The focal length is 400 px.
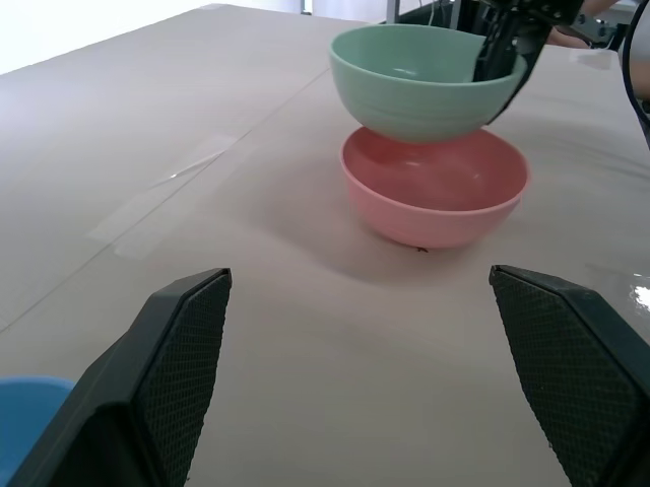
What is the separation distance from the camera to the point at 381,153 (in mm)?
332

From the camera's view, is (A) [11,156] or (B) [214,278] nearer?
(B) [214,278]

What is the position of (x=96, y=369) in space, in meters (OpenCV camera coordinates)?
(-0.035, 0.019, 0.061)

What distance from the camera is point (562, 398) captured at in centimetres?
7.3

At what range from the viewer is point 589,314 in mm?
69

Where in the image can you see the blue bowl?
[26, 426]

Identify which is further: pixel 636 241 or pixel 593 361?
pixel 636 241

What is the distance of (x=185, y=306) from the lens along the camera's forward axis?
0.07 metres

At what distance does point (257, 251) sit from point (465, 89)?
17.5cm

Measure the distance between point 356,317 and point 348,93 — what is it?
15.3 cm

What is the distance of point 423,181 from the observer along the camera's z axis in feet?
1.09

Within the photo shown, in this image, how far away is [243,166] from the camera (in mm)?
381

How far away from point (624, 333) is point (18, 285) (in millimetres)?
335

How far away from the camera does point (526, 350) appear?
3.38 inches

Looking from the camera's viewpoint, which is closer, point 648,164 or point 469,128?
point 469,128

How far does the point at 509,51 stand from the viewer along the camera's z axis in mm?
271

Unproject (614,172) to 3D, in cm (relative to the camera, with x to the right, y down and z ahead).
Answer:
(27.0, -6.8, 36.8)

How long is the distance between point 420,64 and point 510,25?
0.295ft
